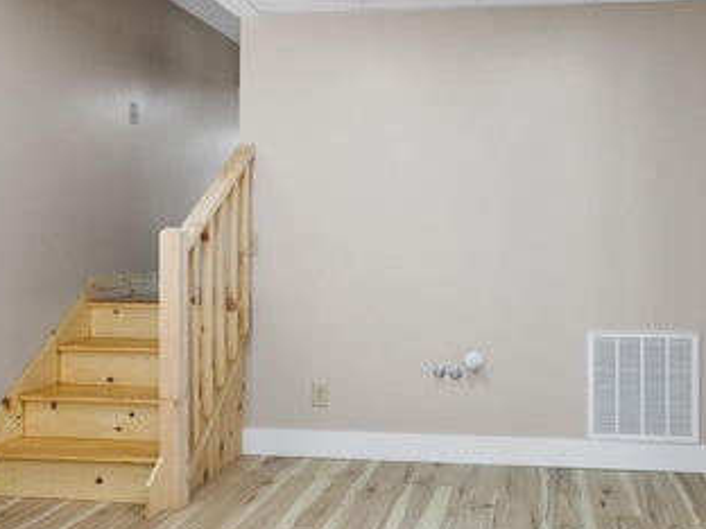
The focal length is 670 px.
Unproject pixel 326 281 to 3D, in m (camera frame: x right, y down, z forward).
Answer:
(-0.11, 0.08, 3.60)

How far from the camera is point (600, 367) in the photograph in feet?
10.6

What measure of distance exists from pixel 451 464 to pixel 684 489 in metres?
1.12

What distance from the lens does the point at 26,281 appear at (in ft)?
11.5

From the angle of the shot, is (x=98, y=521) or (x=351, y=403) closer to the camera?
(x=98, y=521)

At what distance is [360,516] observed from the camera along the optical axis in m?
2.79

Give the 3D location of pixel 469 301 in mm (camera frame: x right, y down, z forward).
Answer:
(622, 191, 3409)

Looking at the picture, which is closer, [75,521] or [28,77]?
[75,521]

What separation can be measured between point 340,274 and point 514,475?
1345mm

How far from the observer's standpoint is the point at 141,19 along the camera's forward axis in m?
4.33

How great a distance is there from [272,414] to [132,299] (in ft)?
3.64

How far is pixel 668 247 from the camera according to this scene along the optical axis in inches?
124

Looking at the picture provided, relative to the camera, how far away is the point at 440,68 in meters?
3.41

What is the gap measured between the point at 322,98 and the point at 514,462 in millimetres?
2145

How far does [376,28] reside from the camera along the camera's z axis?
11.5 ft

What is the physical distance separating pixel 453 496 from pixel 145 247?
2.57m

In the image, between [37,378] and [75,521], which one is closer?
[75,521]

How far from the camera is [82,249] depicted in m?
3.88

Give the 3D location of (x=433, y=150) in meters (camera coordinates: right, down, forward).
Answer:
(0.44, -0.60, 3.44)

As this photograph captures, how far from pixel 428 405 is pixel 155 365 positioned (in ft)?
4.57

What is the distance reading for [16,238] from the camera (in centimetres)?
343
